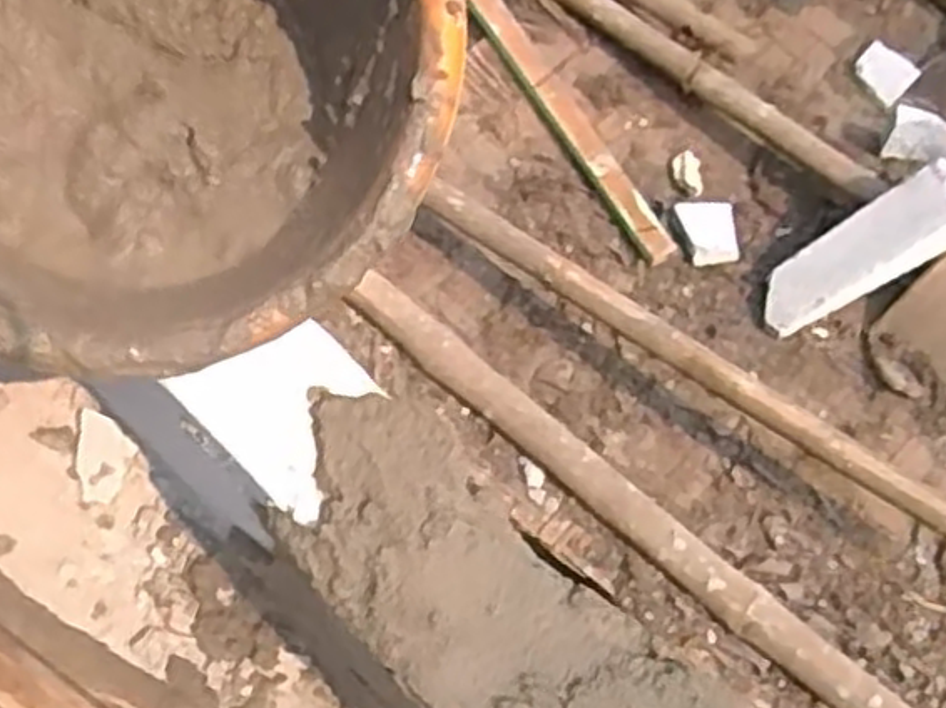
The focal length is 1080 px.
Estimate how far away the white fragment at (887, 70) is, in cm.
146.5
